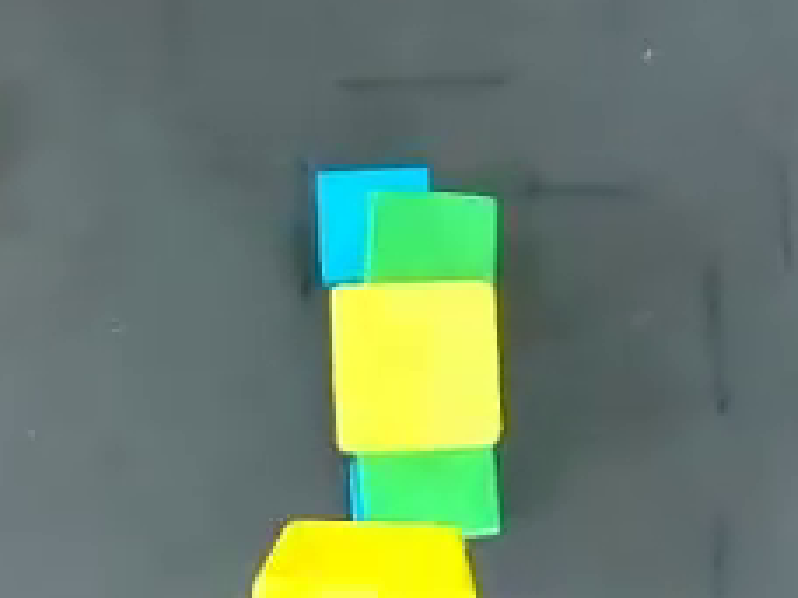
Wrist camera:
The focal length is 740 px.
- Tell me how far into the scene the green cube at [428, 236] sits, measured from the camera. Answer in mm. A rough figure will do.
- 163 mm.
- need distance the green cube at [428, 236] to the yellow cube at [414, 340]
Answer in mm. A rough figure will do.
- 40 mm.
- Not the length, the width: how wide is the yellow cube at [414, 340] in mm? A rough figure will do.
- 29 mm.
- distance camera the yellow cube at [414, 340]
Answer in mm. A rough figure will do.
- 132 mm.
